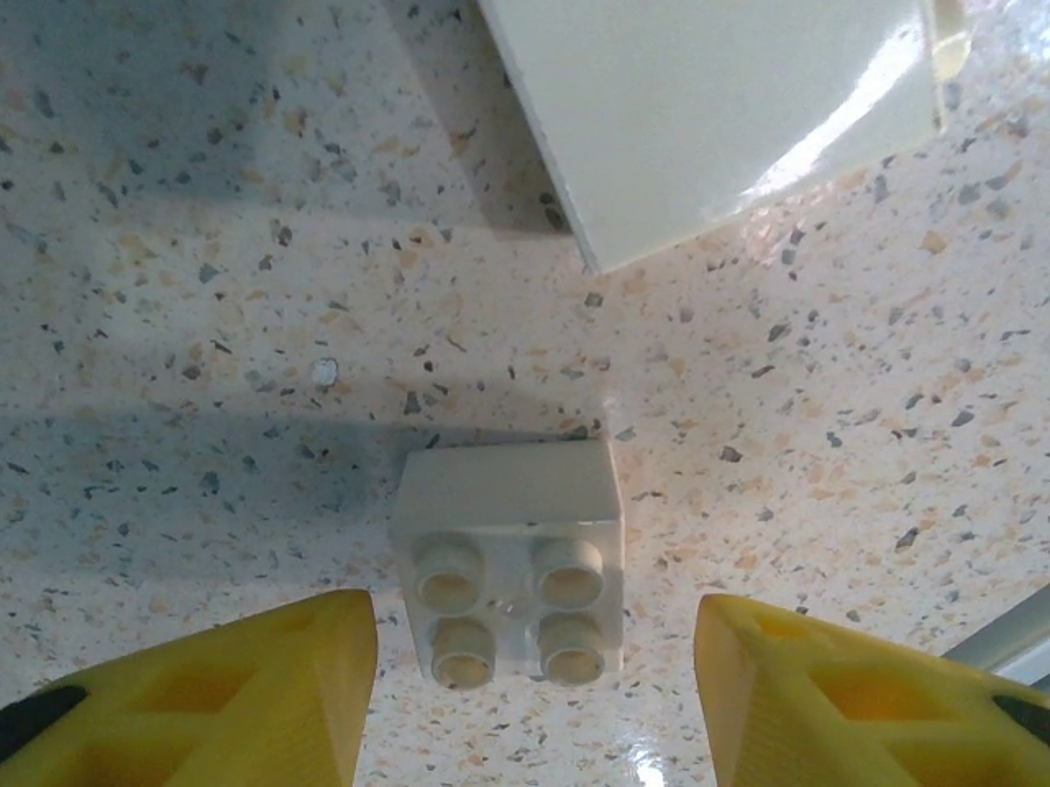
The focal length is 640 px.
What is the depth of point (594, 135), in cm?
6.4
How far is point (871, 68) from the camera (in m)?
0.060
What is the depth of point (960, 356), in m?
0.091
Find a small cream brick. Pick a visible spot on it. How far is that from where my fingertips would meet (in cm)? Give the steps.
Where the fingertips would meet: at (533, 627), depth ≈ 9.3 cm
Small cream brick: at (512, 566), depth ≈ 8.7 cm
Forward = object depth - fingertip depth = 8.7 - 9.3 = -0.6 cm
Right of the fingertips ≈ -0.3 cm
Down from the fingertips ≈ -1.0 cm
Straight-line distance = √(forward² + right² + down²) = √((-0.6)² + (-0.3)² + (-1.0)²) = 1.2 cm
